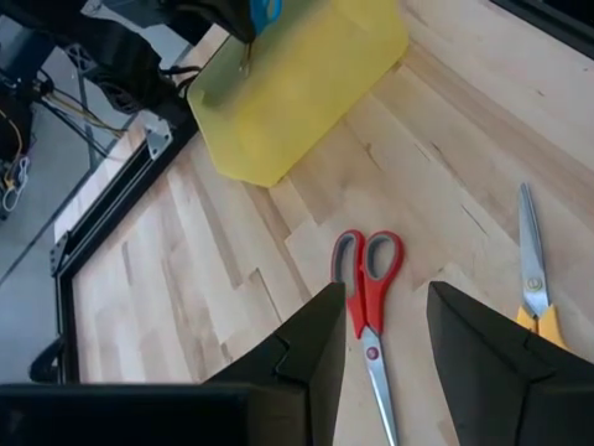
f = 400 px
Operator: In the camera image, which side of the yellow-handled scissors at (537, 315) is the hand on: right or left?
Robot: left
Operator: Moving the yellow-handled scissors at (537, 315) toward the red scissors at (369, 283): is that a move to the left or to the right in this view?
Robot: left
Operator: Would the gripper's fingertips be short of the red scissors at (369, 283) after a 9 cm push forward?
Robot: yes
